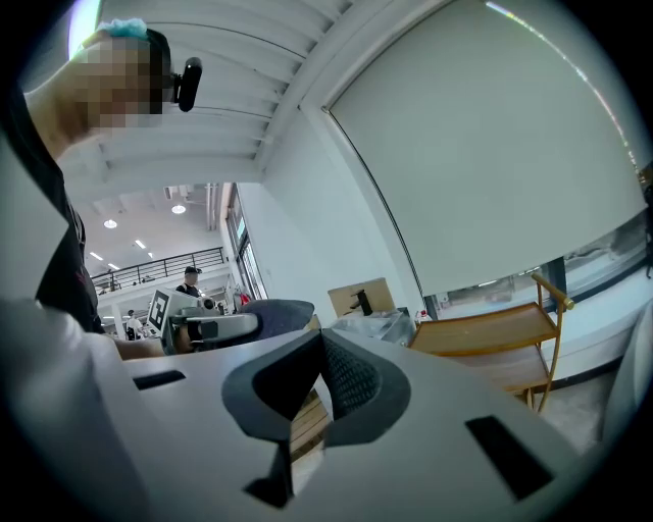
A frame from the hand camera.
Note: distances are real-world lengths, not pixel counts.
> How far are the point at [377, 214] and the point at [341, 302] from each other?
about 79.7 cm
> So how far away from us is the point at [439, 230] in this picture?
about 83.9 cm
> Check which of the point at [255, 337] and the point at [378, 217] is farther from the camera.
the point at [378, 217]
